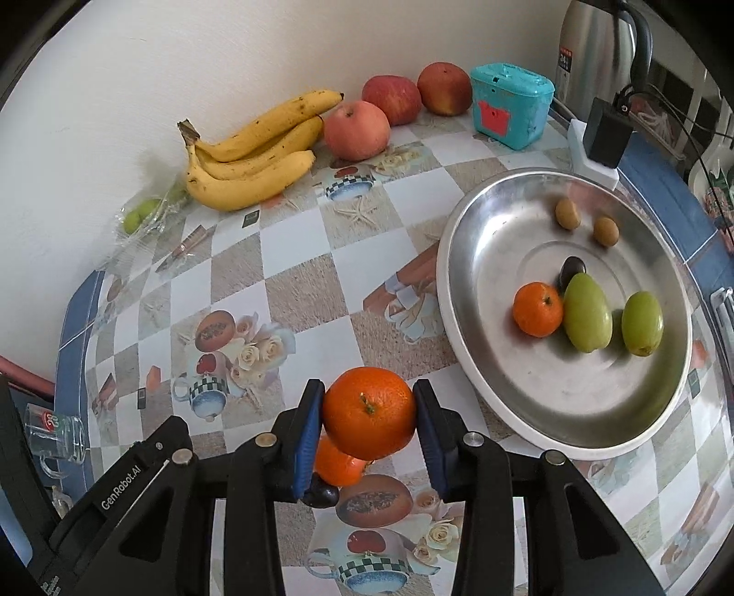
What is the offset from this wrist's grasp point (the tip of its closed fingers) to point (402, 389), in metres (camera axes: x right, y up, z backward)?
(0.013, 0.008, 0.026)

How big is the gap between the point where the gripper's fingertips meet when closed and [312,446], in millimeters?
48

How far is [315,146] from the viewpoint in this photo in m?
0.317

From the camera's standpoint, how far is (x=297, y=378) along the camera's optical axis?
0.206 meters

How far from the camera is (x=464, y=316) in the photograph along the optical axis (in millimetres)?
176

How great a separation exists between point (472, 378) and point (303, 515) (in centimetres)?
15.4

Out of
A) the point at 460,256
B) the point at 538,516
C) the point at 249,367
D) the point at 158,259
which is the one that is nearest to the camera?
the point at 538,516

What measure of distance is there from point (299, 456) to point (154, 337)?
11.65 inches

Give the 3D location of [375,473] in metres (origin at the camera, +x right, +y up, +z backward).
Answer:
(0.007, -0.107, -0.168)

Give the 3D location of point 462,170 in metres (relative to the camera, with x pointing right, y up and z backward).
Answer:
(0.098, 0.147, -0.246)

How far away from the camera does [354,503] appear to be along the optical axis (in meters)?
0.162

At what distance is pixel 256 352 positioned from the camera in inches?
8.75

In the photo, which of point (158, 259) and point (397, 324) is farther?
point (158, 259)

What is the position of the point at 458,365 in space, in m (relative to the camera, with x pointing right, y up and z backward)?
(0.063, -0.034, -0.184)

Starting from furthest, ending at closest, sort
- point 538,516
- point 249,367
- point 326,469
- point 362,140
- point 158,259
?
point 158,259 > point 362,140 > point 249,367 > point 326,469 > point 538,516

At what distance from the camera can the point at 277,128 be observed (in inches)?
10.76

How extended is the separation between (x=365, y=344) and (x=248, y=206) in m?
0.226

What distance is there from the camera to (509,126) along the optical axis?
8.78 inches

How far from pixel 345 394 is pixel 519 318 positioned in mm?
130

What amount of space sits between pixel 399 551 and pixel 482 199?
0.266 meters

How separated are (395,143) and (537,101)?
0.175 meters

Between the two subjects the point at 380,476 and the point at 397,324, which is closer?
the point at 380,476

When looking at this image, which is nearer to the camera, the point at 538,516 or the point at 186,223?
the point at 538,516

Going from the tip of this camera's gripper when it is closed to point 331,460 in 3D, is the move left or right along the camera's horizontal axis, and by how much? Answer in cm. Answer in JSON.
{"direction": "left", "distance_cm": 2.1}

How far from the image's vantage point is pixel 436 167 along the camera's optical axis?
254mm

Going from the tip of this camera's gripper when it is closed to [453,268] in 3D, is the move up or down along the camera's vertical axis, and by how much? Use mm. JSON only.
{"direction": "up", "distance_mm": 68}

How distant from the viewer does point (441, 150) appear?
0.264 meters
